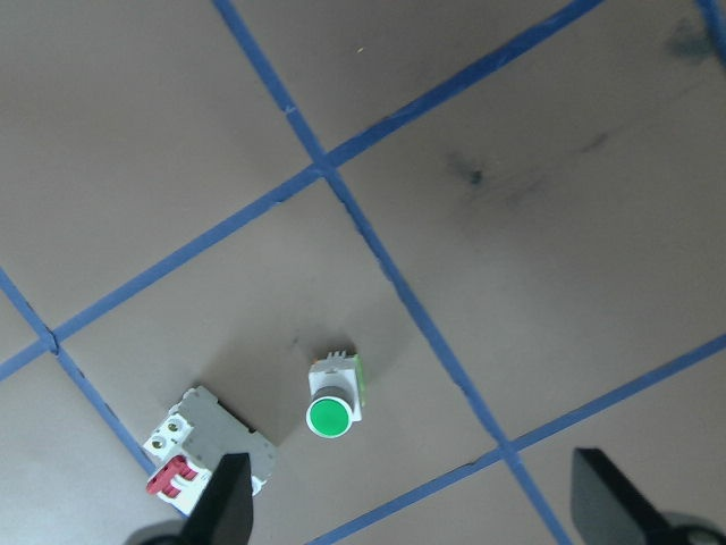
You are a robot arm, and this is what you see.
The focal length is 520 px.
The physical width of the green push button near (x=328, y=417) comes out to 2.4 centimeters.
